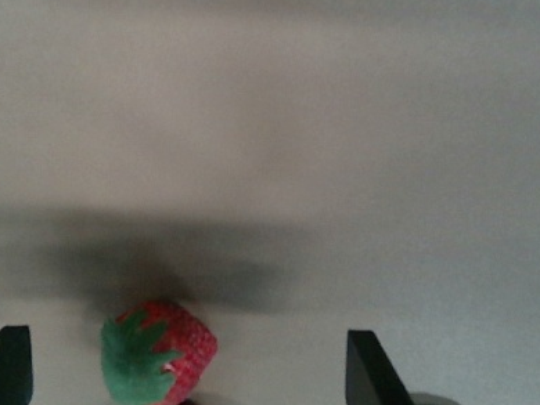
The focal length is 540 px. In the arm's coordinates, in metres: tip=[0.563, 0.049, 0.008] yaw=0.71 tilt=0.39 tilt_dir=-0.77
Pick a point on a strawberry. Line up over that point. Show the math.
Strawberry: at (159, 349)
Spot straight below the gripper: (193, 339)
Error right in the picture ≈ -0.010 m
Error up in the picture ≈ 0.004 m
Picture right, in the arm's axes = (cos(yaw), sin(yaw)) = (cos(0.71), sin(0.71)) = (0.758, 0.652)
Picture up, in the arm's axes = (-sin(yaw), cos(yaw)) = (-0.652, 0.758)
Move = error right × picture right + error up × picture up = -0.010 × (0.758, 0.652) + 0.004 × (-0.652, 0.758) = (-0.010, -0.003) m
New position = tip + move = (0.563, 0.049) + (-0.010, -0.003) = (0.553, 0.046) m
Length of the move = √((-0.010)² + (-0.003)²) = 0.010 m
Lined up before the move (within 0.02 m)? 0.010 < 0.02, so yes
